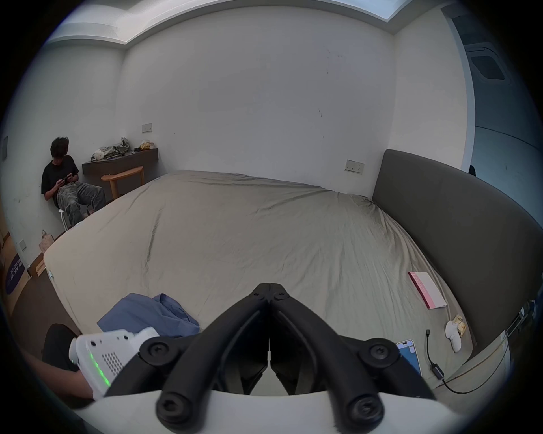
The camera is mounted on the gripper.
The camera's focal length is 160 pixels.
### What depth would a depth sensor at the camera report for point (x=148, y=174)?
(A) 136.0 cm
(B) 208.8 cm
A

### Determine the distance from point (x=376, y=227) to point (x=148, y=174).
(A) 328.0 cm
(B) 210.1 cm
B

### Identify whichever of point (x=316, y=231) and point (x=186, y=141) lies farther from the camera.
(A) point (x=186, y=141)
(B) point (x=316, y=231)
A

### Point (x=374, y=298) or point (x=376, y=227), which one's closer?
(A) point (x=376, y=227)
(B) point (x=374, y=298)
B

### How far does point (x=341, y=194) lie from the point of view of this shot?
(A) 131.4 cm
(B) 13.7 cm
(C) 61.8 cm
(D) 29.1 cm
A

